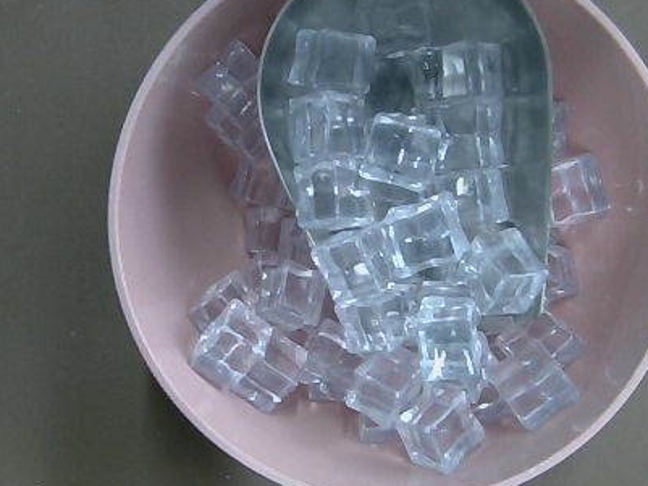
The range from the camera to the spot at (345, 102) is 271 mm.
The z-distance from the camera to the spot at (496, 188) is 270 mm.
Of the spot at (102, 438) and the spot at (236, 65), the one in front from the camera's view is the spot at (236, 65).
